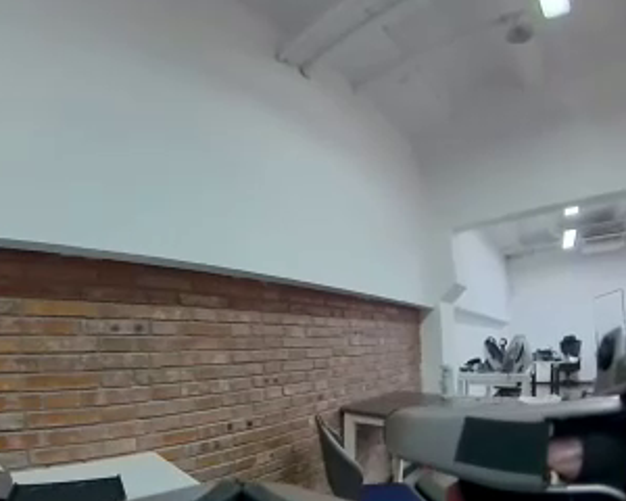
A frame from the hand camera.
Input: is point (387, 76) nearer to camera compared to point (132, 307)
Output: No
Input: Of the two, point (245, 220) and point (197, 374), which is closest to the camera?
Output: Point (197, 374)
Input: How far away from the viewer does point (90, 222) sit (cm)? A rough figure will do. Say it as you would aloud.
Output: Eighty centimetres
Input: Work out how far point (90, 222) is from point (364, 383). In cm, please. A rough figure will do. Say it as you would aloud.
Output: One hundred seventy-eight centimetres
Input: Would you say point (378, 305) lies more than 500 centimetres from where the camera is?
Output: No
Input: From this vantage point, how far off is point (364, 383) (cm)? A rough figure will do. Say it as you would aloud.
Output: One hundred ninety-three centimetres
